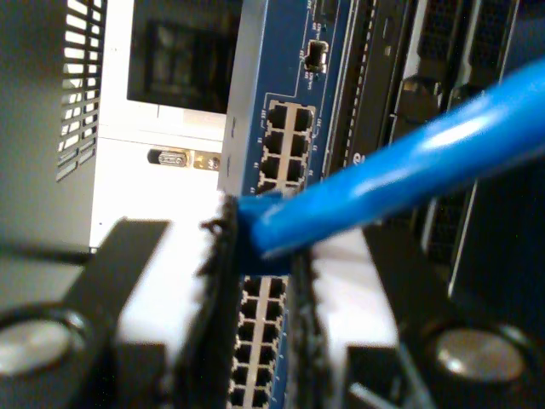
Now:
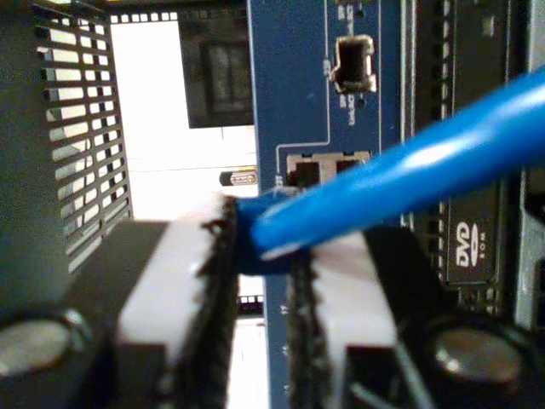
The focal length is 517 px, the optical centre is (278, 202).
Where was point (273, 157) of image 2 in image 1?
[263, 99]
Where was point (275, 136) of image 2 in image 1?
[266, 86]
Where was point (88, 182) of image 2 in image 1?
[75, 115]
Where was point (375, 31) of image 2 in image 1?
[330, 41]
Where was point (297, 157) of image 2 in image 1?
[276, 101]
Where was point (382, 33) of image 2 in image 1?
[334, 43]
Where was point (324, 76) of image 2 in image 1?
[299, 58]
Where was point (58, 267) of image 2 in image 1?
[48, 174]
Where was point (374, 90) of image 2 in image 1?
[324, 72]
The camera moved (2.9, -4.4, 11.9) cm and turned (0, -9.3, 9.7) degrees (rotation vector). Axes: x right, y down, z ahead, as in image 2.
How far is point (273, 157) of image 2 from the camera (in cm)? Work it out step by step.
Same point in image 1: (263, 99)
Lens distortion: small
Without the rotation = (263, 99) rotated by (0, 9.3, -9.7) degrees = (330, 95)
Disparity in y = 95 - 157 = -62 px
Pixels from centre = 95 - 202 = -107 px
Depth = (focal length * move down - pixels from centre * move ahead) / disparity = (517 * (-4.4) - (-107) * 11.9) / (-62) = (-2274.8 - (-1273.3)) / (-62) = -1001.5 / (-62) = 16.2 cm
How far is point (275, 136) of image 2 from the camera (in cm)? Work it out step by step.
Same point in image 1: (266, 86)
Lens distortion: small
Without the rotation = (266, 86) rotated by (0, 9.3, -9.7) degrees = (330, 82)
Disparity in x = 330 - 275 = 55 px
Pixels from centre = 330 - 278 = 52 px
Depth = (focal length * move right - pixels from centre * move ahead) / disparity = (517 * 2.9 - 52 * 11.9) / 55 = (1499.3 - 618.8) / 55 = 880.5 / 55 = 16.0 cm
